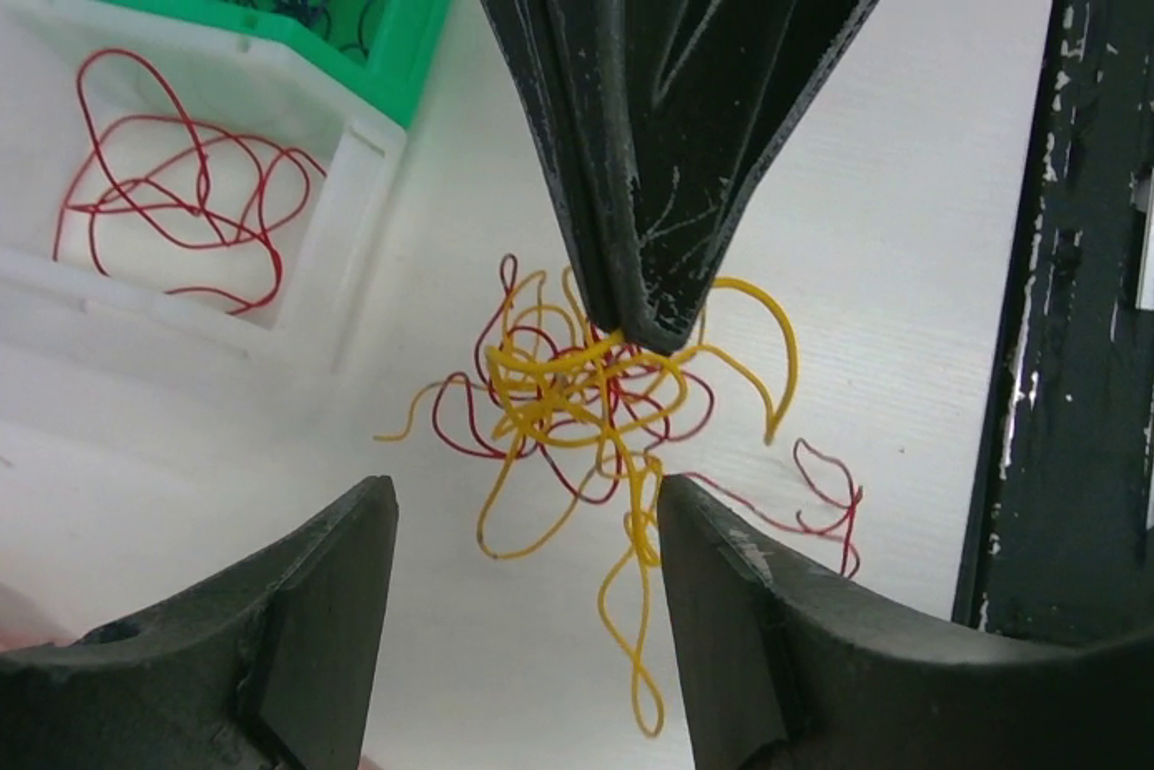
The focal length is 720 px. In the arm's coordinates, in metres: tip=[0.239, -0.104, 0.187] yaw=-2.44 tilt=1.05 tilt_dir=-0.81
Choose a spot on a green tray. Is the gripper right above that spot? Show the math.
Green tray: pixel (379, 65)
Spot straight below the gripper: (572, 506)
Offset right in the picture: about -0.080 m
Offset up in the picture: about 0.192 m
Picture right, in the arm's axes = (cos(yaw), sin(yaw)) = (cos(-2.44), sin(-2.44)) = (-0.764, -0.645)
Picture up, in the arm's axes = (-sin(yaw), cos(yaw)) = (0.645, -0.764)
Move = offset right * picture right + offset up * picture up = -0.080 * (-0.764, -0.645) + 0.192 * (0.645, -0.764) = (0.185, -0.095) m
Target = tip + move = (0.239, -0.104) + (0.185, -0.095) = (0.424, -0.199) m
Length of the move = sqrt(0.185^2 + (-0.095)^2) = 0.208 m
Lined up (within 0.02 m)? 0.208 >= 0.02, so no
